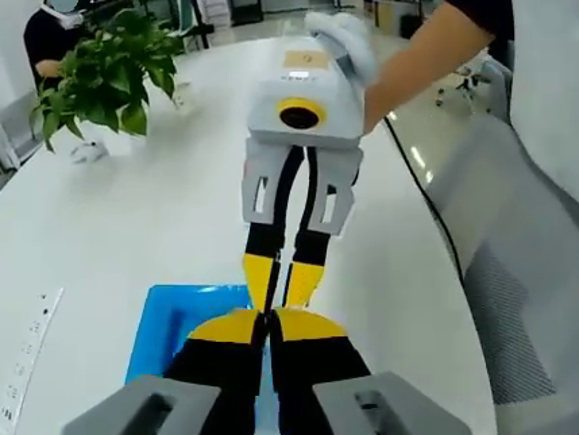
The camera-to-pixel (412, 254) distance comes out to 35.2 cm.
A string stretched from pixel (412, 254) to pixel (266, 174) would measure 24.9 cm.
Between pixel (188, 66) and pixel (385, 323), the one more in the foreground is pixel (385, 323).
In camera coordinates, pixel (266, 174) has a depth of 20.0 cm.
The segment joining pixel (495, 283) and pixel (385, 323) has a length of 16.8 cm.
